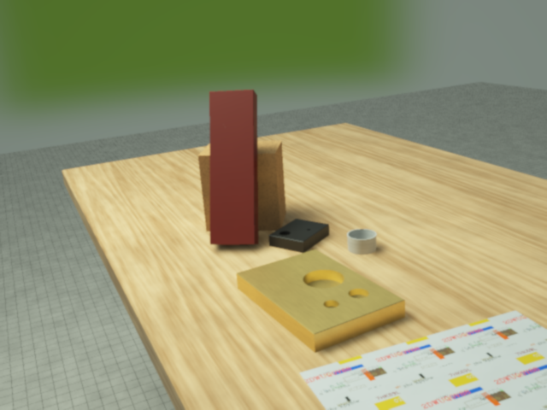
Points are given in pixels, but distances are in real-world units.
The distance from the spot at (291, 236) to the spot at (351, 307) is 0.187 m.
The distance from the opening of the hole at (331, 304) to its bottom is 0.006 m.
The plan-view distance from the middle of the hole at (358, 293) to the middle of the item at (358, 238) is 0.141 m.
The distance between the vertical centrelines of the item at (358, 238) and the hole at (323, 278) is 0.117 m.
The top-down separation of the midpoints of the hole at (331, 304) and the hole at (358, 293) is 0.031 m.
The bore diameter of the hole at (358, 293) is 0.019 m.
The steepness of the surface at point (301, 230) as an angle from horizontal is 0 degrees.
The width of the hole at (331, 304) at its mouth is 0.014 m.
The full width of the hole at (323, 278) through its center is 0.040 m.
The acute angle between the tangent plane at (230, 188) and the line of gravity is 23 degrees.
